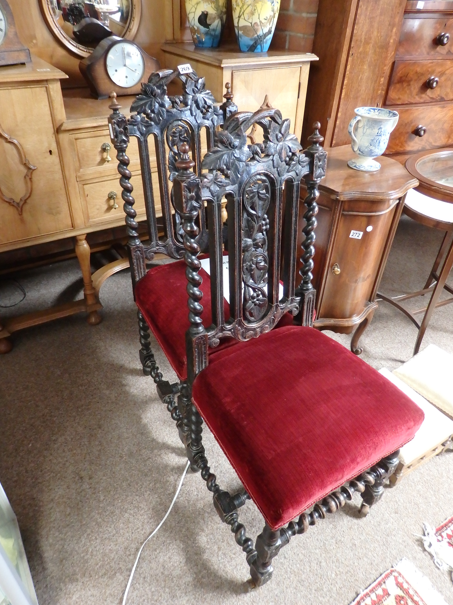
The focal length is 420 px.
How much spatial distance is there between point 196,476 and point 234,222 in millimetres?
868

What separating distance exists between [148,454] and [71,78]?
5.31ft

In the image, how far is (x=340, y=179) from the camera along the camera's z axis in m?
1.41

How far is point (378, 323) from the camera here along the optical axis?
204cm

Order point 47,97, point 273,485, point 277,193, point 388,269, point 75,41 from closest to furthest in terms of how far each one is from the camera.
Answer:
1. point 273,485
2. point 277,193
3. point 47,97
4. point 75,41
5. point 388,269

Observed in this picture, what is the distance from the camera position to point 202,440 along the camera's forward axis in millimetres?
1451

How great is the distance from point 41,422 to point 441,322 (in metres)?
1.87

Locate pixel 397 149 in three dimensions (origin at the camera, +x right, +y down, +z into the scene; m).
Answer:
(0.88, -0.78, 2.14)

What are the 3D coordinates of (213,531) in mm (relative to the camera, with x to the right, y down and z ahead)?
(-38, 675, 1232)

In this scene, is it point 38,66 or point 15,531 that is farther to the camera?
point 38,66

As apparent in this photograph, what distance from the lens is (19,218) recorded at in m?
1.61

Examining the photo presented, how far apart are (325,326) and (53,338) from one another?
1206 millimetres

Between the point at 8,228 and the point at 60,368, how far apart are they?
0.59m

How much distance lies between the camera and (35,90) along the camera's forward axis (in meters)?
1.42

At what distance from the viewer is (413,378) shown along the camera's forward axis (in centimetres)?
153

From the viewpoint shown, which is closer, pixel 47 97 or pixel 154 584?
pixel 154 584

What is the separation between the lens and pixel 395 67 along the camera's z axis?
1.89 meters

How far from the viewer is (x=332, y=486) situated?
0.88m

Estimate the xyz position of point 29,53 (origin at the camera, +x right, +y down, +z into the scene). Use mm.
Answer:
(-692, -873, 1464)

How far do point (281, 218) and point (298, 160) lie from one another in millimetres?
300

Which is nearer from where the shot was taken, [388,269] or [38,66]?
[38,66]

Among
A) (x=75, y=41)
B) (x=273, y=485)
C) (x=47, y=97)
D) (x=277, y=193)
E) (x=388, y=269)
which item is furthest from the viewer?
(x=388, y=269)

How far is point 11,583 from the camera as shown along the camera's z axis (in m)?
0.86
